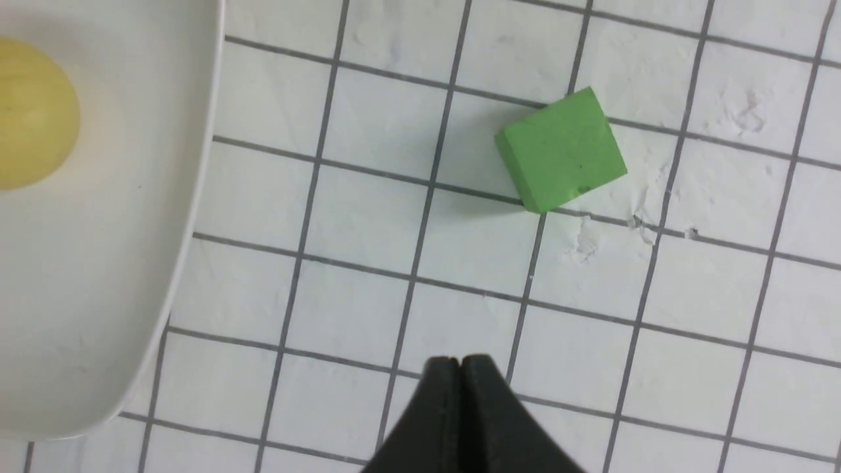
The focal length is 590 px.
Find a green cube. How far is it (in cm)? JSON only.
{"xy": [559, 150], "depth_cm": 21.1}
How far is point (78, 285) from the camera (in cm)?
24.4
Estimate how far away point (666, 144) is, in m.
0.247
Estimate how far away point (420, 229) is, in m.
0.249
